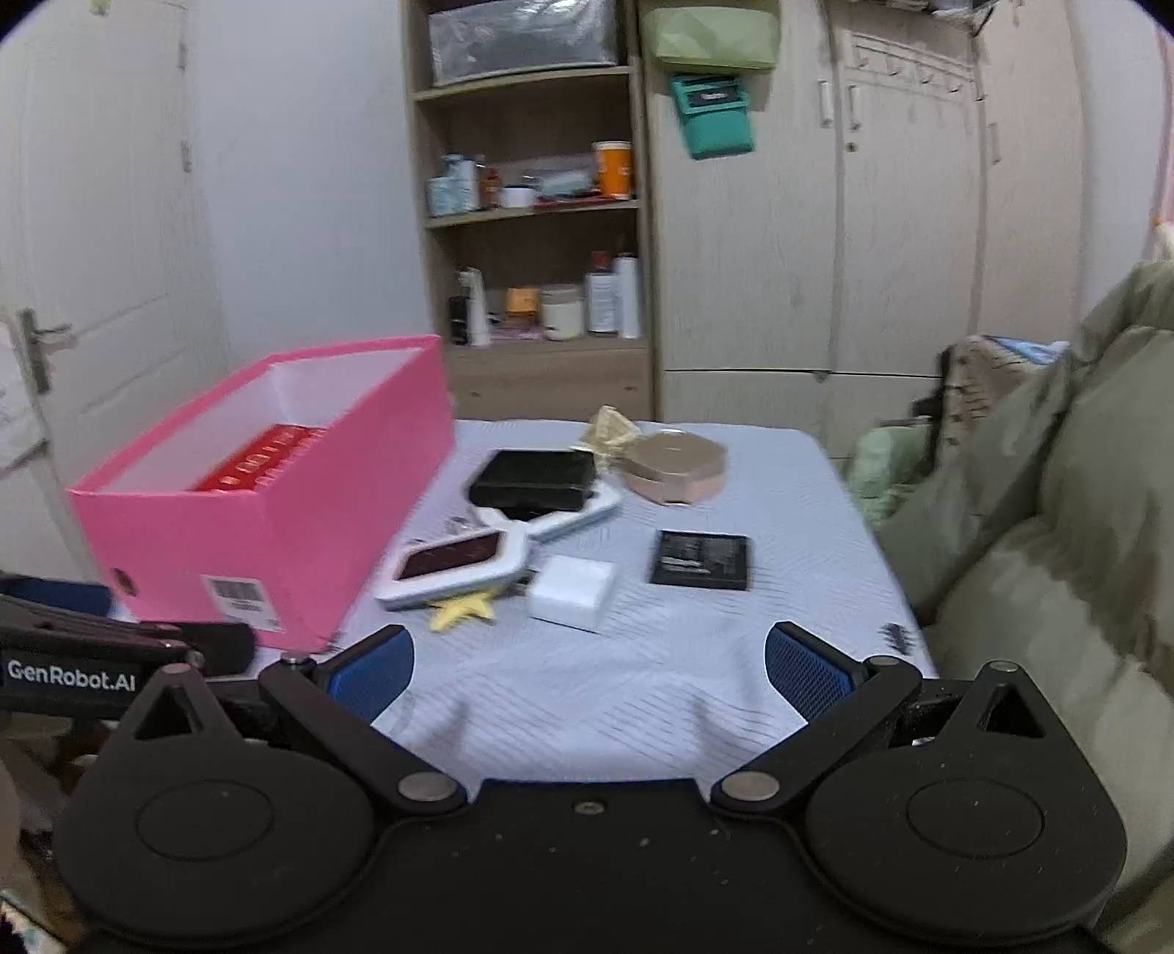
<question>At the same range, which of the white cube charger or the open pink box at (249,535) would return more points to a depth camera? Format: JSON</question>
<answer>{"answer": "the open pink box"}</answer>
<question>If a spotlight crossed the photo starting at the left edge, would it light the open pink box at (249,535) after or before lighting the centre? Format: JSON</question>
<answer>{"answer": "before"}</answer>
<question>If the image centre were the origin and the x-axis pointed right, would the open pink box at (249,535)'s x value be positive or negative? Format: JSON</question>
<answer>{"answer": "negative"}</answer>
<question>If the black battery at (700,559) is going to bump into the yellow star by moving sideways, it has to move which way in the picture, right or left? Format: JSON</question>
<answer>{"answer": "left"}</answer>
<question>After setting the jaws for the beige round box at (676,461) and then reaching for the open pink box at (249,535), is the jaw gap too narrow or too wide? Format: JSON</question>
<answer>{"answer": "too narrow"}</answer>
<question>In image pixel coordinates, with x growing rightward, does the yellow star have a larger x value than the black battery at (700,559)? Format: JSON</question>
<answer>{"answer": "no"}</answer>
